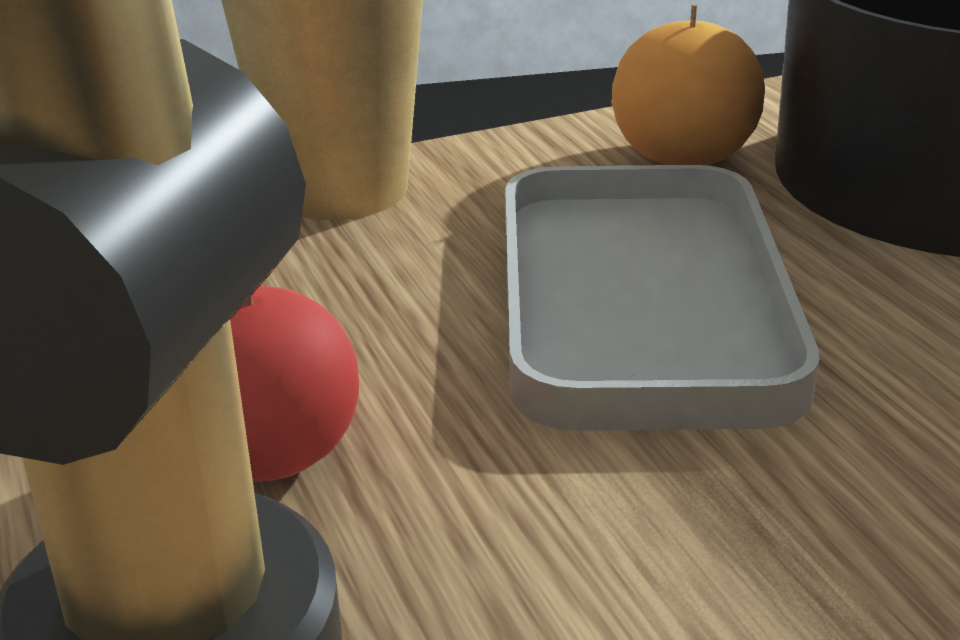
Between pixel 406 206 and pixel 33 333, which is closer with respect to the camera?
pixel 33 333

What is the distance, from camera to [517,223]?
553 mm

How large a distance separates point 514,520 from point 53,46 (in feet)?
0.714

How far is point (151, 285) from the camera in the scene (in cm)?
23.2

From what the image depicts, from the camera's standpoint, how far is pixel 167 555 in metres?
0.284

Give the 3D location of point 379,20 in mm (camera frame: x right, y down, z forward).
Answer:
(-41, -122, 515)

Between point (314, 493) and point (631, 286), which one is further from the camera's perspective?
point (631, 286)

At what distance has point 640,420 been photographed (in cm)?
42.7

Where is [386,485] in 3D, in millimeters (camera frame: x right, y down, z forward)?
(-30, 53, 406)

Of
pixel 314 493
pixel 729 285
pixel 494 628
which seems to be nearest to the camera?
pixel 494 628

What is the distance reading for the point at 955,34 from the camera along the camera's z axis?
48.2 centimetres

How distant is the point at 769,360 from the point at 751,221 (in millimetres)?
91

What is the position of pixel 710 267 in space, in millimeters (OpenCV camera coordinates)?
(94, -21, 517)

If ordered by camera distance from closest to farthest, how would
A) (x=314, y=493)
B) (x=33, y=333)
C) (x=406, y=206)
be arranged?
(x=33, y=333) → (x=314, y=493) → (x=406, y=206)

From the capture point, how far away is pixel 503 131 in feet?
2.124

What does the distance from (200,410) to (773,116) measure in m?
0.457

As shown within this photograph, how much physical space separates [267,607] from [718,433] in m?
0.179

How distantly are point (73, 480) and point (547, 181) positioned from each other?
0.332 metres

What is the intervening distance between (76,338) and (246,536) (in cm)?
8.5

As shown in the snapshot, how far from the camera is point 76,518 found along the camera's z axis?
278mm

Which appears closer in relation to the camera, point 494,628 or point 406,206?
point 494,628

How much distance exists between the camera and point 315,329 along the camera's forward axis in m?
0.388

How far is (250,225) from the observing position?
265mm
